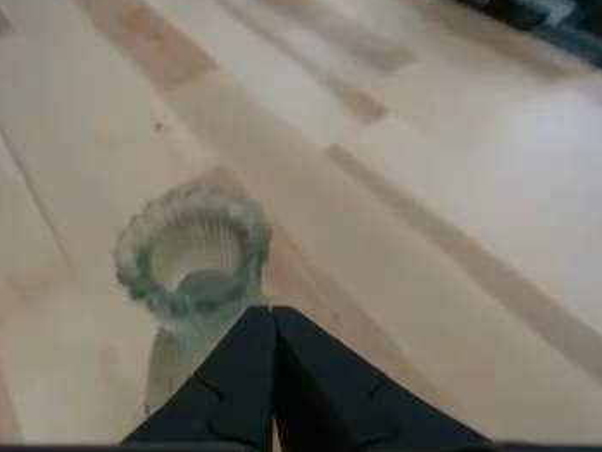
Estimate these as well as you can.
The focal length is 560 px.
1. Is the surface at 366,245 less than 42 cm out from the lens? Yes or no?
yes
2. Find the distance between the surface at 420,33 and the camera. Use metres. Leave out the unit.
0.340
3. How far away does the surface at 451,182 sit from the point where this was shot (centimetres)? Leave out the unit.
26.2
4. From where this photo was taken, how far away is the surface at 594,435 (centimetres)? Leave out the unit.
18.8
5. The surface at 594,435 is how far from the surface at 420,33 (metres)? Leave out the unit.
0.235
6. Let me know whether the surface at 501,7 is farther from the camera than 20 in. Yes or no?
no
